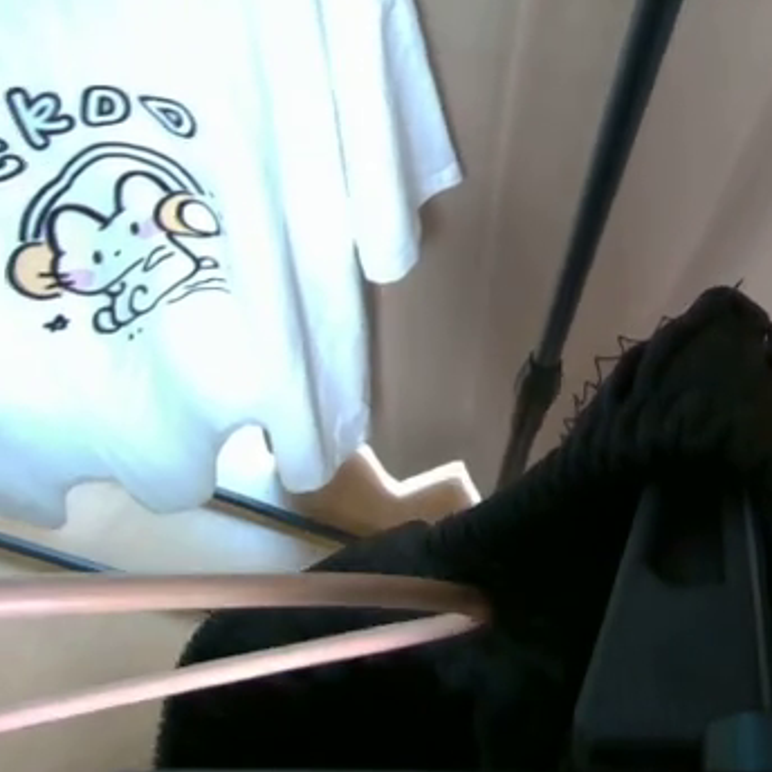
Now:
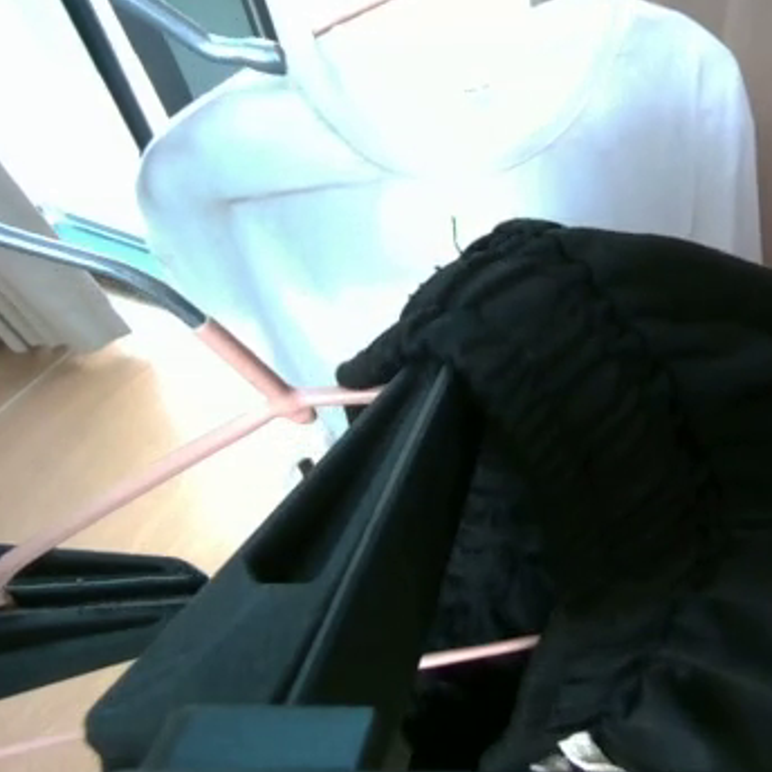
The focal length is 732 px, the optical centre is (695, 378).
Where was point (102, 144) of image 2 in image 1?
out of view
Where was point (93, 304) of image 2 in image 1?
out of view
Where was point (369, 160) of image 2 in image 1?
out of view
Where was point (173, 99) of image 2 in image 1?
out of view
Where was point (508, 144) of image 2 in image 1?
out of view
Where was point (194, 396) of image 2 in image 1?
out of view
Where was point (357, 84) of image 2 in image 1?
out of view
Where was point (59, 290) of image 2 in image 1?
out of view
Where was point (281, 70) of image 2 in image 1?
out of view
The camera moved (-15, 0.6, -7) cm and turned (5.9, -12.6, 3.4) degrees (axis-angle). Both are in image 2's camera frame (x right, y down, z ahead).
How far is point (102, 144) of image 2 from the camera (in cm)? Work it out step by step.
Same point in image 1: out of view, so can't triangulate
Depth by eye ≈ 140.3 cm
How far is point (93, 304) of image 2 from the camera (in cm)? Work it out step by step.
Same point in image 1: out of view, so can't triangulate
Depth by eye ≈ 142.8 cm
